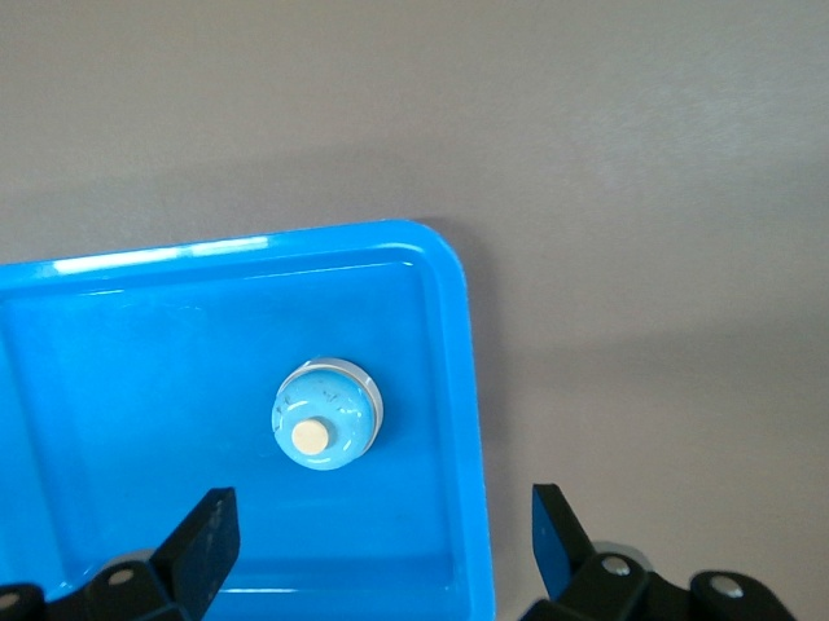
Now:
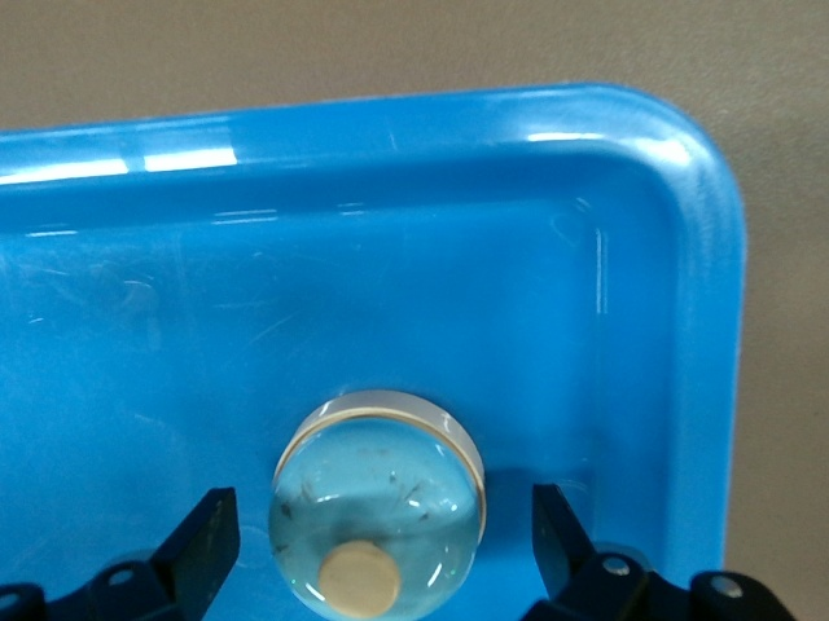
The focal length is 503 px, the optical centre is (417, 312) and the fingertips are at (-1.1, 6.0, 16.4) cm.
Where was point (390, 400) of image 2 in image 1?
[329, 361]
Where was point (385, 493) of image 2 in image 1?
[321, 399]
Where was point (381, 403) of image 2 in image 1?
[325, 362]
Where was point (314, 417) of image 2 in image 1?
[294, 372]
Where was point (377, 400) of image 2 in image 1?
[323, 361]
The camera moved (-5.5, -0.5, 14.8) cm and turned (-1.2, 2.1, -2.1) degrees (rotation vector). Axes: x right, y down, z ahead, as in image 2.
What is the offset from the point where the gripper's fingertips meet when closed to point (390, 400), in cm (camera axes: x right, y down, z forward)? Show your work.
Match in image 1: (329, 361)
Lens distortion: small
Corrected for the turn = (329, 361) rotated by (1.2, -2.1, 2.1) degrees = (308, 347)
Shift in x = 308 - 390 = -82 px
Pixels from centre = 308 - 417 = -109 px
Depth = (focal length * move right - pixels from centre * move ahead) / shift = (503 * (-5.5) - (-109) * 14.8) / (-82) = (-2766.5 - (-1613.2)) / (-82) = -1153.3 / (-82) = 14.1 cm
Right of the camera = (x - centre x) * depth / focal length = (390 - 417) * 14.1 / 503 = -0.8 cm
Down from the camera = (y - centre y) * depth / focal length = (400 - 312) * 14.1 / 503 = 2.5 cm
From the fingertips = (right, down, depth) - fingertips = (-0.8, 2.5, 14.1) - (-1.1, 6.0, 16.4) = (0.3, -3.5, -2.3) cm
Between the fingers? no
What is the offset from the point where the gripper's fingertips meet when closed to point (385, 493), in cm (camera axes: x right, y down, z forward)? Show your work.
Match in image 1: (321, 399)
Lens distortion: small
Corrected for the turn = (321, 399) rotated by (1.2, -2.1, 2.1) degrees = (299, 385)
Shift in y = 385 - 493 = -108 px
Pixels from centre = 385 - 312 = 73 px
Depth = (focal length * move down - pixels from centre * move ahead) / shift = (503 * (-0.5) - 73 * 14.8) / (-108) = (-251.5 - 1080.4) / (-108) = -1331.9 / (-108) = 12.3 cm
Right of the camera = (x - centre x) * depth / focal length = (385 - 417) * 12.3 / 503 = -0.8 cm
Down from the camera = (y - centre y) * depth / focal length = (493 - 312) * 12.3 / 503 = 4.4 cm
From the fingertips = (right, down, depth) - fingertips = (-0.8, 4.4, 12.3) - (-1.1, 6.0, 16.4) = (0.3, -1.6, -4.1) cm
Between the fingers? no
